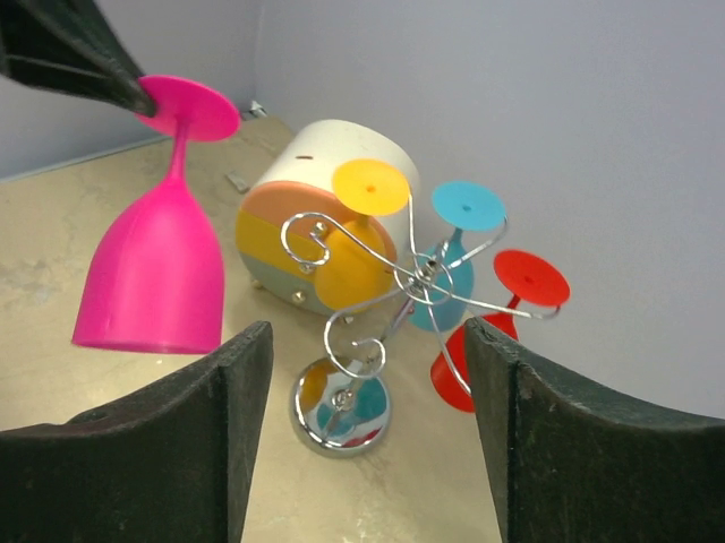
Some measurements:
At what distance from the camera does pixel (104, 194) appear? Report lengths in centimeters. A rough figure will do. 74cm
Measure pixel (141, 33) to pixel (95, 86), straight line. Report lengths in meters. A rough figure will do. 0.60m
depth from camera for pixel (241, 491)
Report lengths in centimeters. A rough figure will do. 11cm
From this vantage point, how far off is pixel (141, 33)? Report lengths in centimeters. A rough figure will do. 74cm
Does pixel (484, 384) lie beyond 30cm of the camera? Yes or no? No
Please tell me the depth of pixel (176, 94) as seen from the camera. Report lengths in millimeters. 284mm
